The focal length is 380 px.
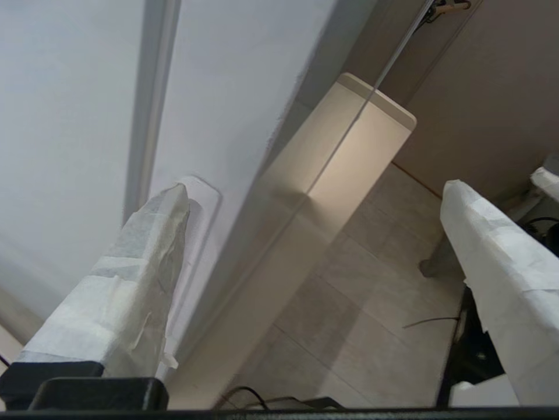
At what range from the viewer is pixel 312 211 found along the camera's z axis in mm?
618

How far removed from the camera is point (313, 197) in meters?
0.642

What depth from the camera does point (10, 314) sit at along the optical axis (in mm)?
359

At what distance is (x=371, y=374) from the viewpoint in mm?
1410

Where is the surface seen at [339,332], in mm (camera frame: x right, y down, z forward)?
(237, 486, 1489)

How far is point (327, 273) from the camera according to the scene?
5.233 ft

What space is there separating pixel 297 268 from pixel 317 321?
1.024 metres

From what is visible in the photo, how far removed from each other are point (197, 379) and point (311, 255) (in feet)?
0.785

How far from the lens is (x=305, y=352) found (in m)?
1.396

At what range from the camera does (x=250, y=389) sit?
1228mm

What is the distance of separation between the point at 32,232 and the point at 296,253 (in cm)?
35.5

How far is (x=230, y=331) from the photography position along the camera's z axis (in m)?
0.442

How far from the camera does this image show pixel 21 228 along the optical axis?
0.255 metres

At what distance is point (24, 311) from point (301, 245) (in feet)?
1.127

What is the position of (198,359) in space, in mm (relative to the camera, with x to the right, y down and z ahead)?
(-89, 163, 413)

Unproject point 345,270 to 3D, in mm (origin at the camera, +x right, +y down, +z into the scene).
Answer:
(276, 258, 1602)
